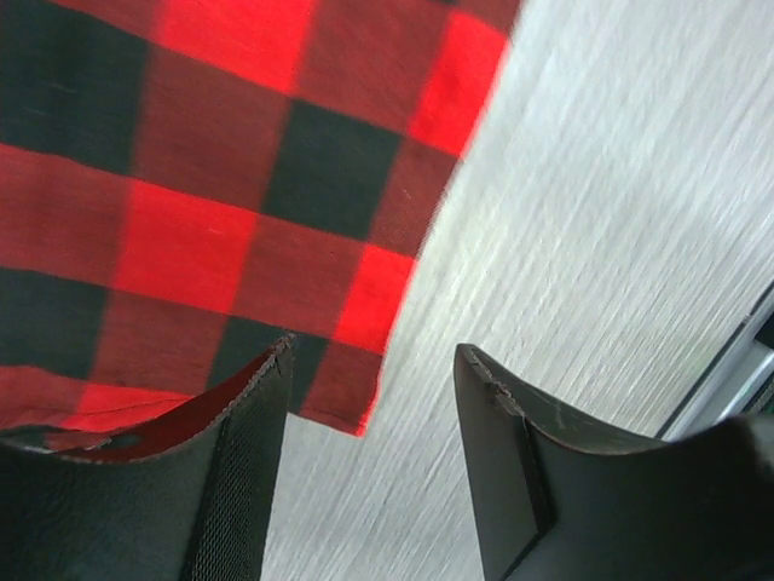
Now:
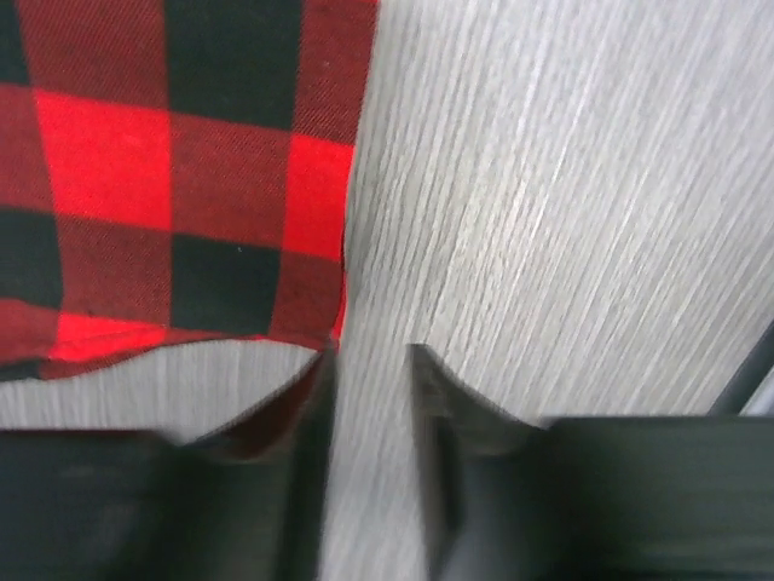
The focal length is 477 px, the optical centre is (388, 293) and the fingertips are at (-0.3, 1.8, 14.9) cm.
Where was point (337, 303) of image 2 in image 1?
[370, 393]
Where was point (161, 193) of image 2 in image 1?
[229, 280]
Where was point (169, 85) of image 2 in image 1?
[266, 192]
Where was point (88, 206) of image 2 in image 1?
[150, 285]
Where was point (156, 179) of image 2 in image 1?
[228, 269]
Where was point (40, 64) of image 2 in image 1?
[146, 159]
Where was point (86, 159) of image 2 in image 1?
[163, 243]
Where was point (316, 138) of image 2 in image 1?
[385, 250]
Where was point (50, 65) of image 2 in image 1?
[155, 161]
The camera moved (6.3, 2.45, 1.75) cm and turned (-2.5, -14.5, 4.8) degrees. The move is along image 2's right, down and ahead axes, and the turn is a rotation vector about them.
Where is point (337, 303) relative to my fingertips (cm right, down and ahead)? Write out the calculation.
Match in image 1: (370, 393)
Lens distortion: small
Without the rotation = (370, 393) rotated by (2.5, 14.5, -4.8) degrees = (500, 370)
Disparity in x = 500 - 337 = 163 px
Pixels from centre = 500 - 388 = 112 px
Depth = (focal length · move right - pixels from centre · move ahead) / disparity = (477 · 6.3 - 112 · 1.75) / 163 = (3005.1 - 196) / 163 = 2809.1 / 163 = 17.2 cm
Right of the camera = (x - centre x) · depth / focal length = (337 - 388) · 17.2 / 477 = -1.8 cm
Down from the camera = (y - centre y) · depth / focal length = (303 - 293) · 17.2 / 477 = 0.4 cm
Offset = (right, down, depth) - fingertips = (-1.8, 0.4, 17.2) - (-0.3, 1.8, 14.9) = (-1.5, -1.4, 2.3) cm
Would closing now pinch that exact spot? no
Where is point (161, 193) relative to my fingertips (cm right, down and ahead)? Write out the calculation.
Match in image 1: (229, 280)
Lens distortion: small
Without the rotation = (229, 280) rotated by (2.5, 14.5, -4.8) degrees = (354, 268)
Disparity in x = 354 - 161 = 193 px
Pixels from centre = 354 - 388 = -34 px
Depth = (focal length · move right - pixels from centre · move ahead) / disparity = (477 · 6.3 - (-34) · 1.75) / 193 = (3005.1 - (-59.5)) / 193 = 3064.6 / 193 = 15.9 cm
Right of the camera = (x - centre x) · depth / focal length = (161 - 388) · 15.9 / 477 = -7.6 cm
Down from the camera = (y - centre y) · depth / focal length = (193 - 293) · 15.9 / 477 = -3.3 cm
Offset = (right, down, depth) - fingertips = (-7.6, -3.3, 15.9) - (-0.3, 1.8, 14.9) = (-7.3, -5.1, 1.0) cm
Would closing now pinch that exact spot? no
